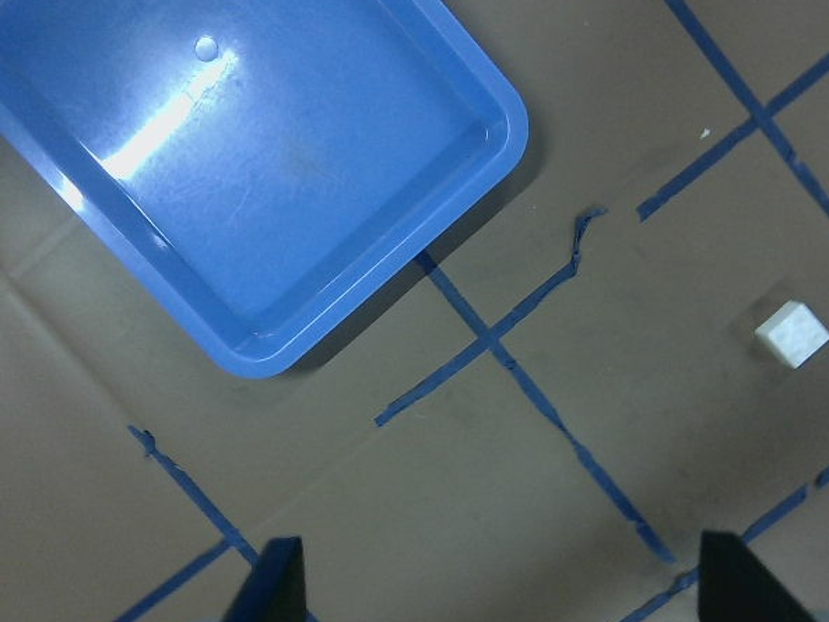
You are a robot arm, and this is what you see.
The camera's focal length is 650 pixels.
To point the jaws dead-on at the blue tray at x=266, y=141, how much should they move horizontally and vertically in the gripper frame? left: 13.9 centimetres / up: 14.4 centimetres
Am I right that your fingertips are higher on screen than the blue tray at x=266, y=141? no
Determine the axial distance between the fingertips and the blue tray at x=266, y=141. 30.2 centimetres
